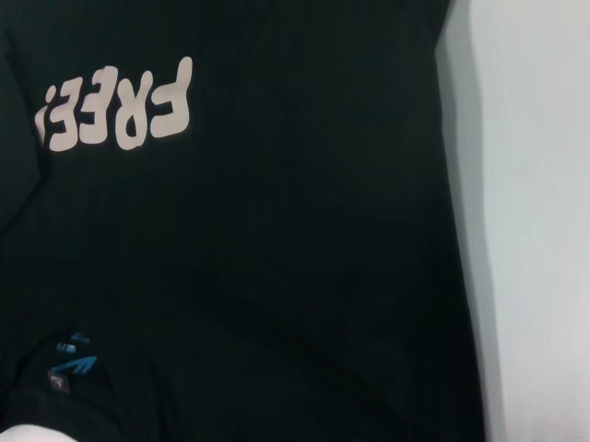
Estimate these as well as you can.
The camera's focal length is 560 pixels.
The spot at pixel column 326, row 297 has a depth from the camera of 0.25 m.
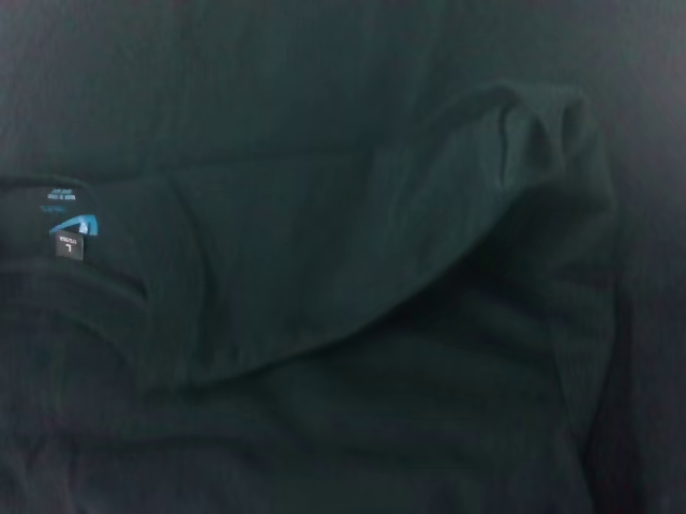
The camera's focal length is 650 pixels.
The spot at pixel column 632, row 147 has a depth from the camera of 0.24 m.
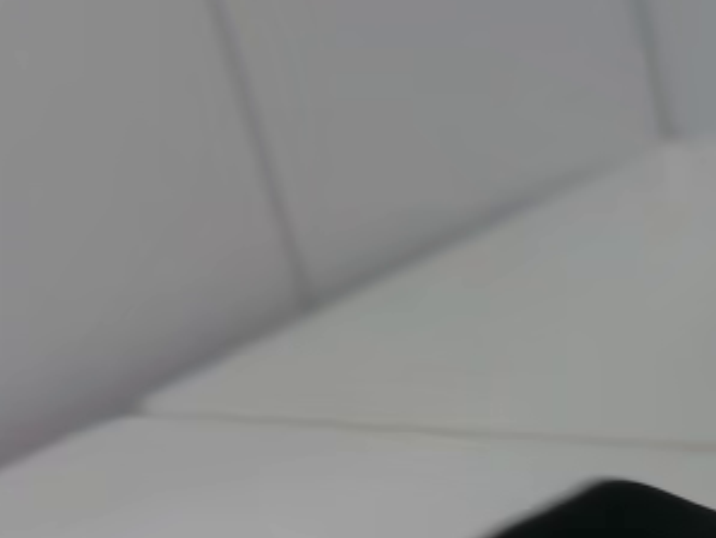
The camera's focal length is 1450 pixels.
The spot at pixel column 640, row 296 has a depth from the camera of 0.80 m.
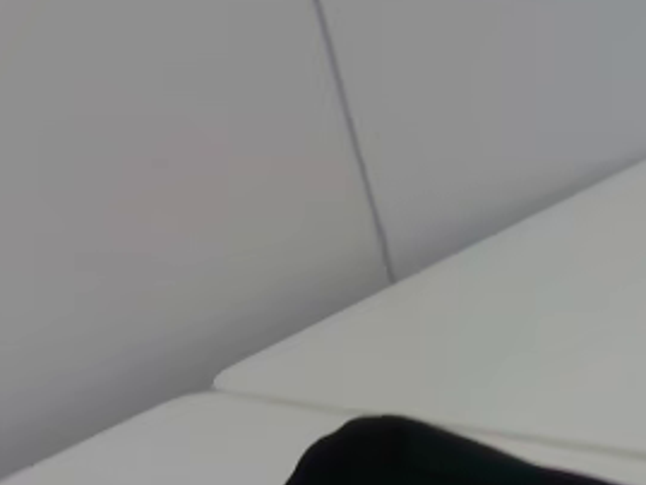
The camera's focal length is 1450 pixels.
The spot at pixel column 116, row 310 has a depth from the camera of 0.89 m.
